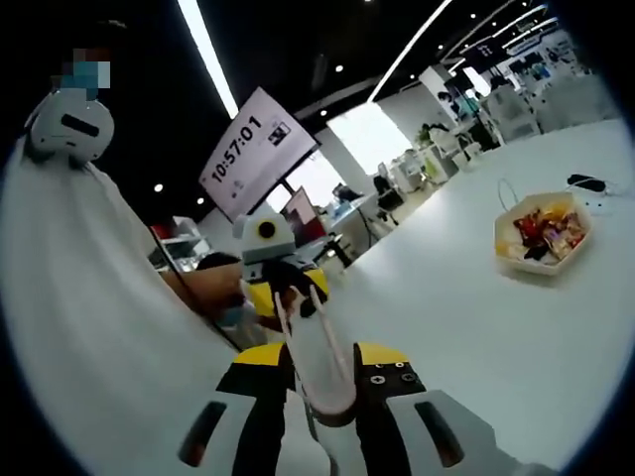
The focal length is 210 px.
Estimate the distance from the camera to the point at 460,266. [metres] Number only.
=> 0.34
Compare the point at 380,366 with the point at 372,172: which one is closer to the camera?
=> point at 380,366
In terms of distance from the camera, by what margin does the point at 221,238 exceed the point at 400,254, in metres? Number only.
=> 3.89
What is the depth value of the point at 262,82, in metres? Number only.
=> 2.37
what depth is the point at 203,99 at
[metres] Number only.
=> 1.99
